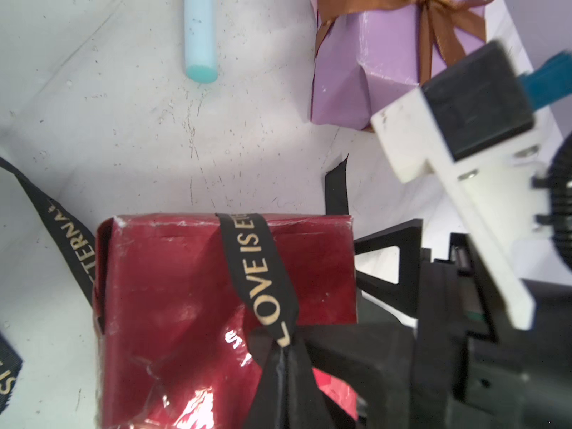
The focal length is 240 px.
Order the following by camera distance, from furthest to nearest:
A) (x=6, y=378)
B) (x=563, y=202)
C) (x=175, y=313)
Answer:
(x=6, y=378), (x=175, y=313), (x=563, y=202)

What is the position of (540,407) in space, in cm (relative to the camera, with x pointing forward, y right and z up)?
(8.0, 8.6, -6.1)

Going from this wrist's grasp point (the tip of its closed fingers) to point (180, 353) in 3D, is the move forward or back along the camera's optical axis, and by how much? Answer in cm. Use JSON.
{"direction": "forward", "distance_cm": 1.8}

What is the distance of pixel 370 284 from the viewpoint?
7.33 inches

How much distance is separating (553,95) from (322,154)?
0.171 metres

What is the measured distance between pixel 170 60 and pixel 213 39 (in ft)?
0.141

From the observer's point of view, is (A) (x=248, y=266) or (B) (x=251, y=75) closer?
(A) (x=248, y=266)

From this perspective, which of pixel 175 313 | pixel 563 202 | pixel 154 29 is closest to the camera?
pixel 563 202

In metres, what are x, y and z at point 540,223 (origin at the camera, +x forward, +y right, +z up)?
(0.090, 0.097, -0.003)

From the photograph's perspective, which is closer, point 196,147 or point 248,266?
point 248,266

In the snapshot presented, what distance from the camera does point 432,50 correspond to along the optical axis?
0.596 ft

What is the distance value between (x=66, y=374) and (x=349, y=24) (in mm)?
311

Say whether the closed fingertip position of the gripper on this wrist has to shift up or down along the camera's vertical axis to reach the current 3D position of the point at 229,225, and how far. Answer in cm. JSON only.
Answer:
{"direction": "up", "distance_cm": 4.4}

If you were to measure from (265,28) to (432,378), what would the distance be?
0.278m

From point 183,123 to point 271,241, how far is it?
0.153 metres

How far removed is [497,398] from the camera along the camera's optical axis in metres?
0.070

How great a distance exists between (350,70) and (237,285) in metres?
0.161

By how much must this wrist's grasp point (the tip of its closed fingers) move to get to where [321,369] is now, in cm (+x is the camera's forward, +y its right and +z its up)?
(-0.7, 1.1, -0.4)

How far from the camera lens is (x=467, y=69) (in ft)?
0.264

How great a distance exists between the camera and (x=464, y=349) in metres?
0.074

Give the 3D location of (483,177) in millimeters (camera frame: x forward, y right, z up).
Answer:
(91, 76, 13)

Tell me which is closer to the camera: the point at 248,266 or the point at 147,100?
the point at 248,266

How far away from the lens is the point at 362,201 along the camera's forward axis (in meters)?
0.247

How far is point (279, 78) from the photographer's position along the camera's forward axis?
9.21 inches

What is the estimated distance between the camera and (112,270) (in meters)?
0.106

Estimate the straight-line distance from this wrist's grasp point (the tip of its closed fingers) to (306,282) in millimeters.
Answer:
49

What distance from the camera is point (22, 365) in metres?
0.167
